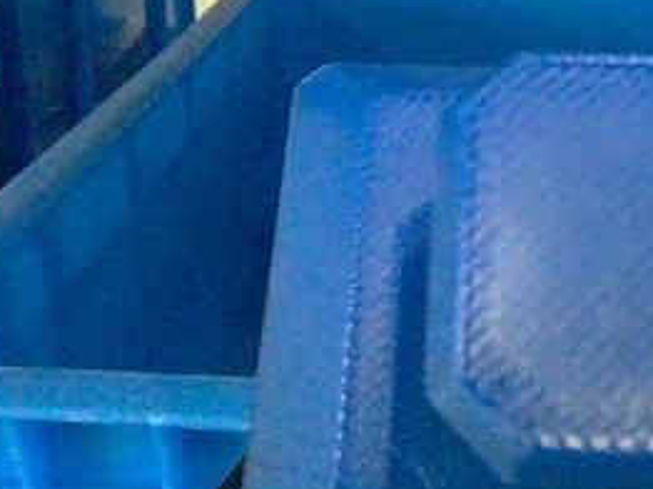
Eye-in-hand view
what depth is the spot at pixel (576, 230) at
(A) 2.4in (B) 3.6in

A

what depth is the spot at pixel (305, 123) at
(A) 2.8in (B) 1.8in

A

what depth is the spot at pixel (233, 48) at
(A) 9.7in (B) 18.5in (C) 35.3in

B

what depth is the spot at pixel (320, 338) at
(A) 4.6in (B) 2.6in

B

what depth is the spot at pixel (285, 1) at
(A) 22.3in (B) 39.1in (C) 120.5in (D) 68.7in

A

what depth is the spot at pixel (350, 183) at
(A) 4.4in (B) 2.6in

B

